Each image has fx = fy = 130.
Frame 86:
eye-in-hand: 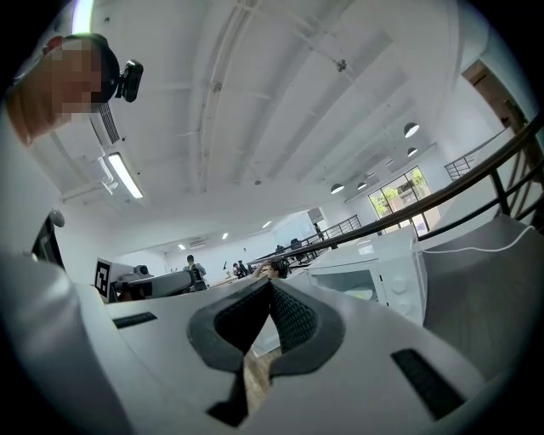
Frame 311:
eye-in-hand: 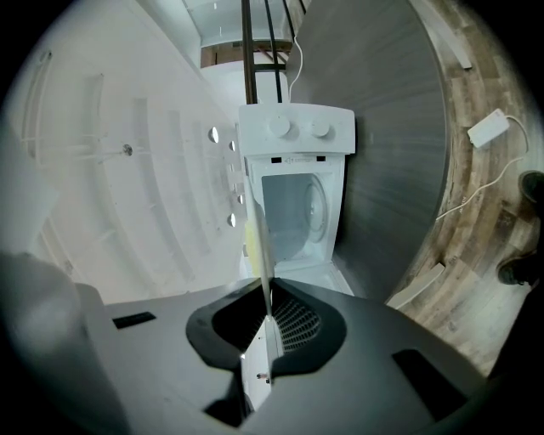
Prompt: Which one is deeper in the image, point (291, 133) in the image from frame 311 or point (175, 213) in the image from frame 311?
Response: Point (175, 213) in the image from frame 311.

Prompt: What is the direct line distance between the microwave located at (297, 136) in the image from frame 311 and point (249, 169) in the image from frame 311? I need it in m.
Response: Approx. 0.13 m.

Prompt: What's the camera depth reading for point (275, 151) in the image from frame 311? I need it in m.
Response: Approx. 0.25 m.

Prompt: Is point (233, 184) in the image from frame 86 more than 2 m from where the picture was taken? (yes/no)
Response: Yes.

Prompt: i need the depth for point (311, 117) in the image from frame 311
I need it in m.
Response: Approx. 0.23 m.

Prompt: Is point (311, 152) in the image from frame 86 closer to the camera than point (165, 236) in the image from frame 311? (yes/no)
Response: No.

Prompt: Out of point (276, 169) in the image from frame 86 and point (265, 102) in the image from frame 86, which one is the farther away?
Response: Point (276, 169) in the image from frame 86.

